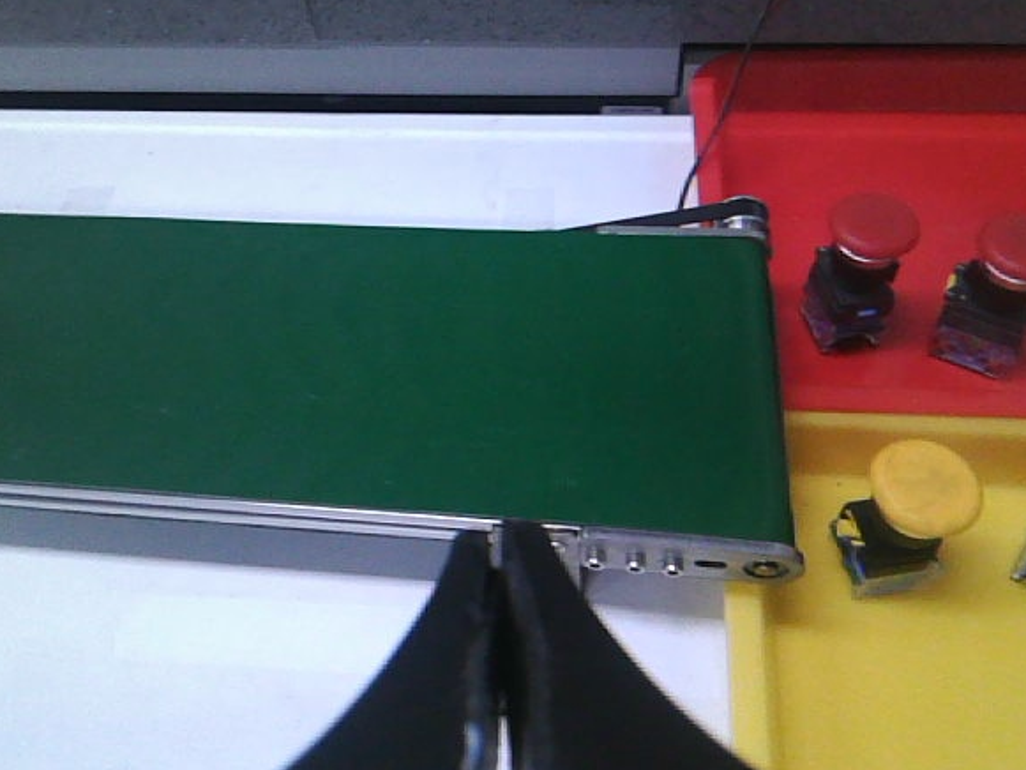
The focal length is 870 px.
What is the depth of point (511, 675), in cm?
9.0
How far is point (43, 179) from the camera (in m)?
0.57
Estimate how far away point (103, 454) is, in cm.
35.9
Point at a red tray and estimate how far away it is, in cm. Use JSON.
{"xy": [954, 131], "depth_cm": 52.2}
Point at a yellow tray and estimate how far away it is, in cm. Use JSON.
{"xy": [919, 694], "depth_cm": 34.4}
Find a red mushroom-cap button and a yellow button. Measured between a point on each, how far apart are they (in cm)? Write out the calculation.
Red mushroom-cap button: pixel (876, 228), depth ≈ 38.3 cm
Yellow button: pixel (924, 484), depth ≈ 31.3 cm
Gap across the image ≈ 10.3 cm
Depth gap = 38.3 − 31.3 = 7.0 cm
Total distance = √(gap across the image² + depth gap²) = √(10.3² + 7.0²) = 12.5 cm
